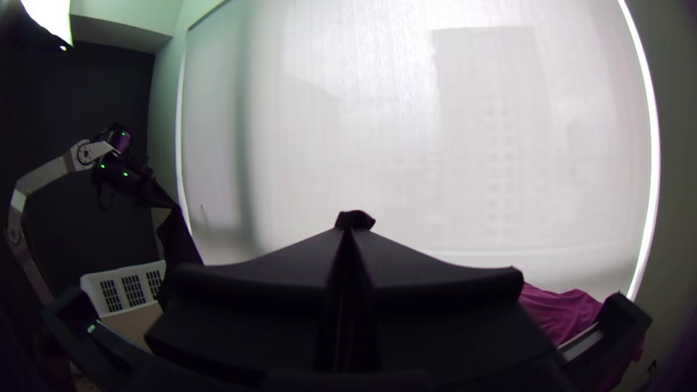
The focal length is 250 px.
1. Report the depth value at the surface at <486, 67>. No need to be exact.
About 503 mm from the camera.
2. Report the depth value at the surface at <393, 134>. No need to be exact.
About 625 mm from the camera.
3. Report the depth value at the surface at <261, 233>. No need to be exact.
About 851 mm from the camera.
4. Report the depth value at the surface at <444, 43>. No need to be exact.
About 541 mm from the camera.
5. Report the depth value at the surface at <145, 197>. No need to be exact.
About 390 mm from the camera.
